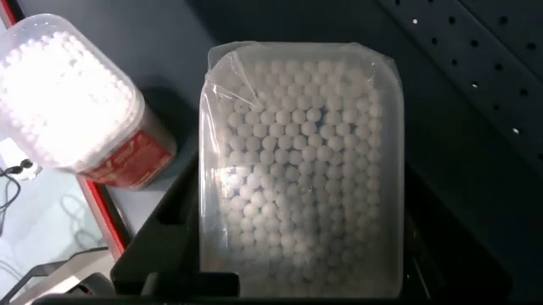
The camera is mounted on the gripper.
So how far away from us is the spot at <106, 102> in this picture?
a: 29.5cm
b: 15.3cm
b
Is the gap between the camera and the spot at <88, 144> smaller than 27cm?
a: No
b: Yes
b
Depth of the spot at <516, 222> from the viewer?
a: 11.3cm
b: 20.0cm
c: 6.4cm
b
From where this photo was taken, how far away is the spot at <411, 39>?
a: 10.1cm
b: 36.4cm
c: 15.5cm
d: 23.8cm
d
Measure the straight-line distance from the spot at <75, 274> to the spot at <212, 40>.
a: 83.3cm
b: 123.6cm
a
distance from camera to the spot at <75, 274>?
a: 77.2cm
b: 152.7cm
a
